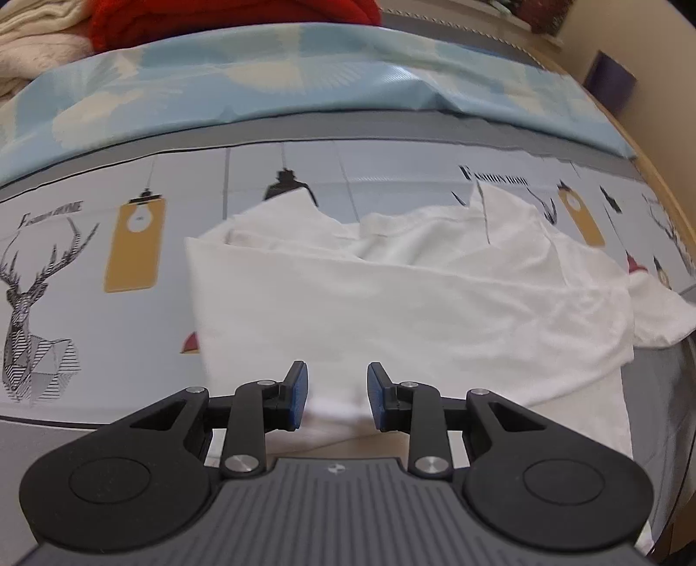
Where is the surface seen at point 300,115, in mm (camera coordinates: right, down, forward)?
(-57, -253, 416)

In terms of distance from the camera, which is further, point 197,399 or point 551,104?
point 551,104

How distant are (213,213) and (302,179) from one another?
0.350 ft

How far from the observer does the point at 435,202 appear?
36.3 cm

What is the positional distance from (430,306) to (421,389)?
20.2cm

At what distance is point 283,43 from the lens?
0.447m

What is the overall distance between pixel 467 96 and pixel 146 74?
22.87 inches

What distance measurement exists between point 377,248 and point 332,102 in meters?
0.263

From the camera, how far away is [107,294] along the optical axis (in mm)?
254

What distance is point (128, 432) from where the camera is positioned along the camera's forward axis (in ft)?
0.201

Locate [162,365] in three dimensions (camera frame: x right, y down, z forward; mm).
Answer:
(-146, 60, 236)

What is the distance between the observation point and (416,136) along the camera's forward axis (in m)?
0.425

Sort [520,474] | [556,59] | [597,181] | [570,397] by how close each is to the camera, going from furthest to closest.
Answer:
1. [556,59]
2. [597,181]
3. [570,397]
4. [520,474]

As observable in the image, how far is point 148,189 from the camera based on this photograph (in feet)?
1.044

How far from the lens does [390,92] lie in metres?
0.438

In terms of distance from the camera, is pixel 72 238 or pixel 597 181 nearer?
pixel 72 238

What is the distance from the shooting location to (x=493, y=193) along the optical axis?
0.384 metres

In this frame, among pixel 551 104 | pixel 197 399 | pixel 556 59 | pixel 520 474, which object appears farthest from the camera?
pixel 556 59

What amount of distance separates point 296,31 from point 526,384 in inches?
24.98

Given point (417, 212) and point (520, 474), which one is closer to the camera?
point (520, 474)

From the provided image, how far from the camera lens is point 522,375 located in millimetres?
270

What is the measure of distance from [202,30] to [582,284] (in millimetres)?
734

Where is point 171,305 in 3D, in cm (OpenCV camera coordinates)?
(-14.8, 1.2, 26.1)
